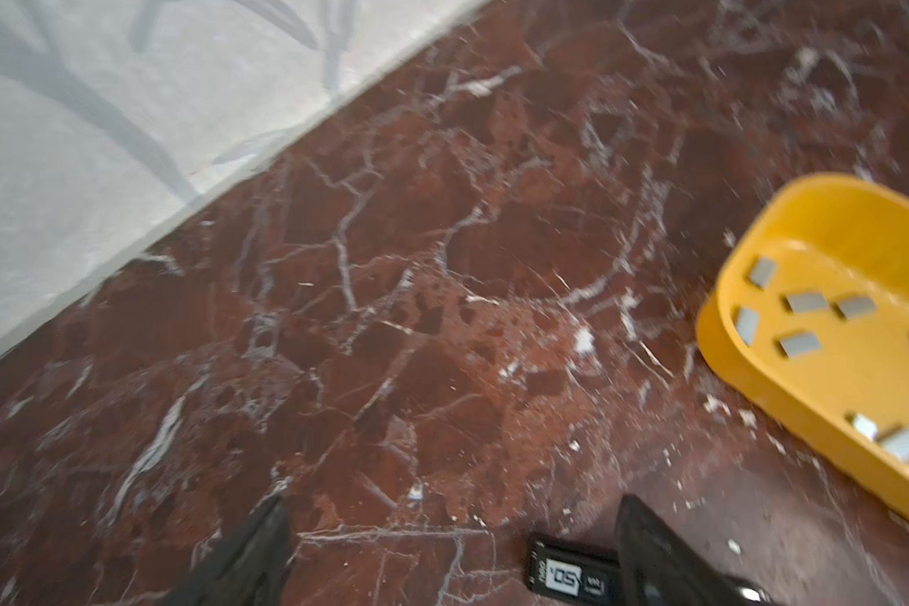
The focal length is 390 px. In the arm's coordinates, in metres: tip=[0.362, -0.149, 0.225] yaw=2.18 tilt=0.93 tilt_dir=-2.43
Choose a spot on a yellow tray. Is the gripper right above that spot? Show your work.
Yellow tray: pixel (847, 237)
Going straight down, the gripper lands at: (489, 509)
Offset right in the image ≈ 0.287 m
Offset up in the image ≈ 0.174 m
Image right, in the arm's axes = (cos(yaw), sin(yaw)) = (cos(2.18), sin(2.18)) = (-0.572, 0.820)
Image up, in the arm's axes = (-sin(yaw), cos(yaw)) = (-0.820, -0.572)
Move = offset right × image right + offset up × image up = 0.287 × (-0.572, 0.820) + 0.174 × (-0.820, -0.572) = (-0.307, 0.136) m
Target = tip + move = (0.362, -0.149) + (-0.307, 0.136) = (0.055, -0.013) m
Length of the move = √((-0.307)² + 0.136²) = 0.336 m
Lined up (within 0.02 m)? 0.336 ≥ 0.02, so no
